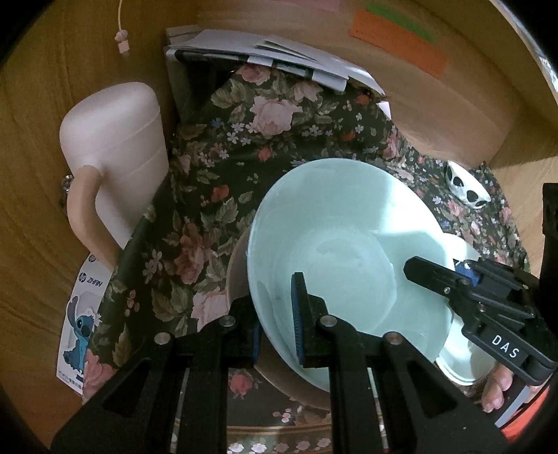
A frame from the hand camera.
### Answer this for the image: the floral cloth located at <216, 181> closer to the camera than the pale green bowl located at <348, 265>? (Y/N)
N

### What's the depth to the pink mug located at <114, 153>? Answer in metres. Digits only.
0.097

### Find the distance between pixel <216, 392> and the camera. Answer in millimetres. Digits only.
44

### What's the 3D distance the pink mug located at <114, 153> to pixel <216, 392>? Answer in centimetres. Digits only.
13.2

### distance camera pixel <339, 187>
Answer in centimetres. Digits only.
14.2

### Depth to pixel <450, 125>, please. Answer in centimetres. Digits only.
33.7

